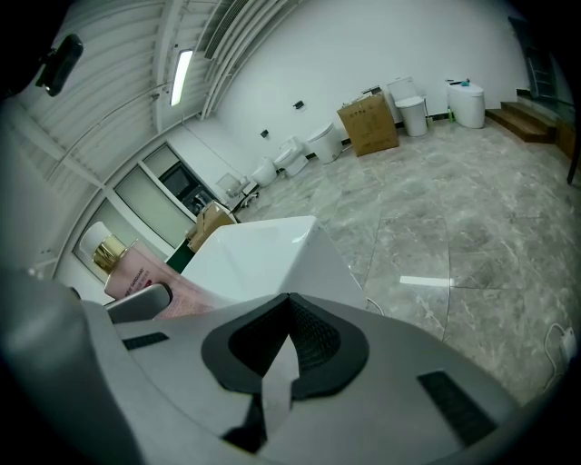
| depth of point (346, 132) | 209.3 centimetres. |
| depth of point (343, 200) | 119.2 centimetres. |
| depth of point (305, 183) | 200.8 centimetres. |
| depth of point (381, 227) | 77.2 centimetres. |
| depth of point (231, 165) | 341.8 centimetres. |
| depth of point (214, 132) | 302.7 centimetres. |
